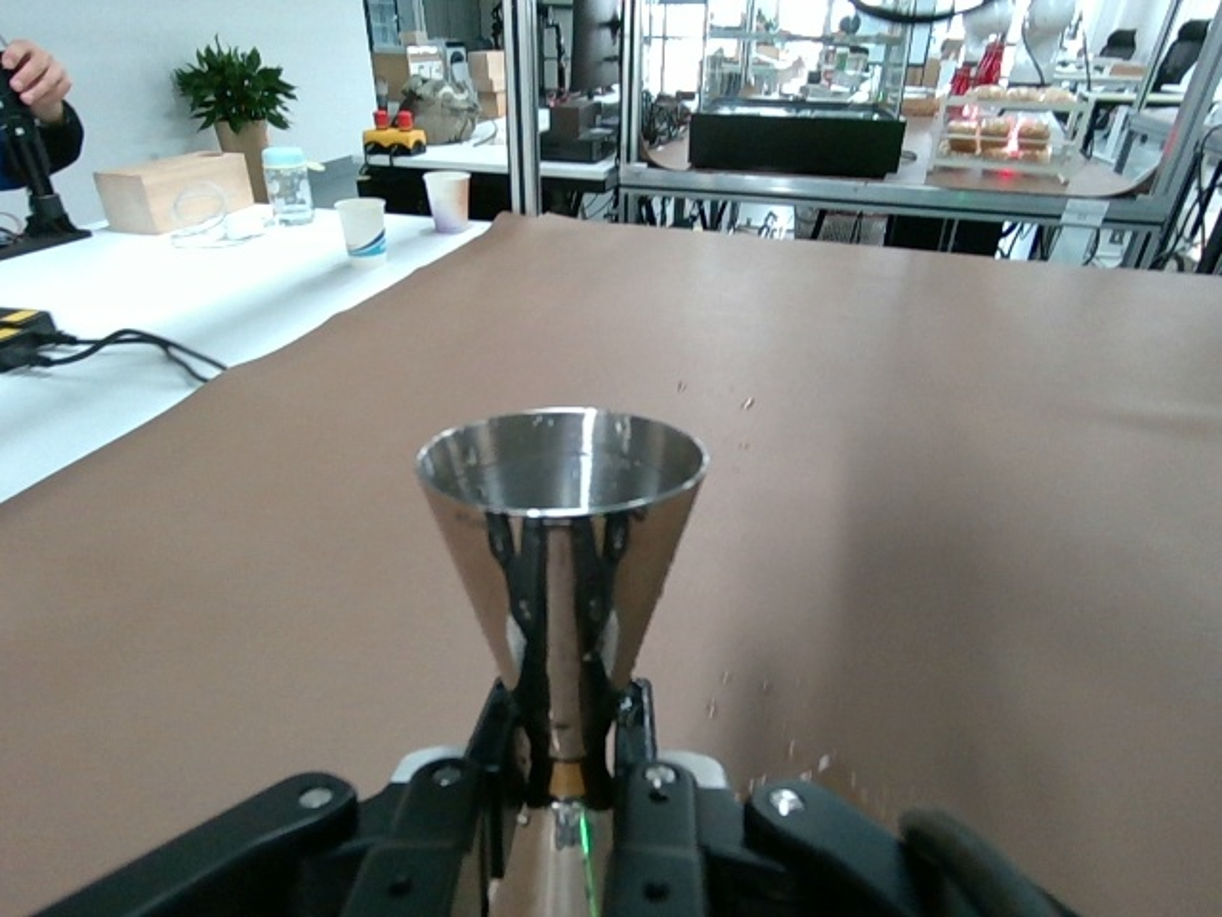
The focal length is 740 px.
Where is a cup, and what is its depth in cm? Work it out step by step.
Location: (363, 214)
Endpoints: (359, 199), (362, 266)
Apparent size = √((362 - 359)² + (266 - 199)²) = 67 px
Real size ≈ 9.0 cm
Depth = focal length · real size / apparent size = 740 · 9.0 / 67 = 99.4 cm
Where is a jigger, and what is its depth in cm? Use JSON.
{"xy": [579, 583], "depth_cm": 10.4}
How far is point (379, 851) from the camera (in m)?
0.093
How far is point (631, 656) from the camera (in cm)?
12.1
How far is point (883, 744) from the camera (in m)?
0.353
